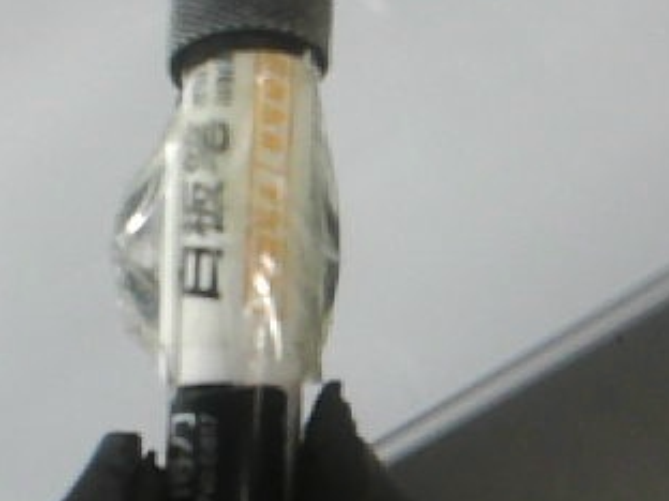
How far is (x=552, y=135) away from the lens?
0.36 meters

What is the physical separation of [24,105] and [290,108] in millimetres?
174

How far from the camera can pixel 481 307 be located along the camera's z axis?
0.40m

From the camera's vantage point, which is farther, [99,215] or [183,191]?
[99,215]

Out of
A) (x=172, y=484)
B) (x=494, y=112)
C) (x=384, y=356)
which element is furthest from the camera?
(x=384, y=356)

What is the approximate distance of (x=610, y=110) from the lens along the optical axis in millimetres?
360

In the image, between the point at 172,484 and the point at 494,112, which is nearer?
the point at 172,484

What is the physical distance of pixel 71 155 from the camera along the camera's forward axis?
0.959ft

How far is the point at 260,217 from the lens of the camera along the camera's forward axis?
0.12 m

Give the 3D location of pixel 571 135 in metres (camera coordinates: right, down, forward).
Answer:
(0.078, -0.038, 0.361)

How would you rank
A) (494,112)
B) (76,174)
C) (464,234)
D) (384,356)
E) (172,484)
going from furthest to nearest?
1. (384,356)
2. (464,234)
3. (494,112)
4. (76,174)
5. (172,484)

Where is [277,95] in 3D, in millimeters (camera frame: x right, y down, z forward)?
(-7, -18, 122)

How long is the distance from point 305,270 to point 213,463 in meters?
0.02

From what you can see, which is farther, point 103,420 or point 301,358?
point 103,420

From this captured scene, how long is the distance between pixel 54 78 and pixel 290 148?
17.3cm

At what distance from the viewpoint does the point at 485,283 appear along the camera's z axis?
39.2cm

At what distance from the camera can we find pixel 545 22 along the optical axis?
327mm

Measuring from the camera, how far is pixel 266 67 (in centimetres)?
12.3

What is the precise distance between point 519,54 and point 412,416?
0.521ft

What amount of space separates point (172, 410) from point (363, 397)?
297mm

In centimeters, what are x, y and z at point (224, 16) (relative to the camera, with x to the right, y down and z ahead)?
(-1.3, -2.7, 12.2)

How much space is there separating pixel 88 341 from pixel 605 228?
0.631 feet

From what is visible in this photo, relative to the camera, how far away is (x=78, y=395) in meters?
0.35
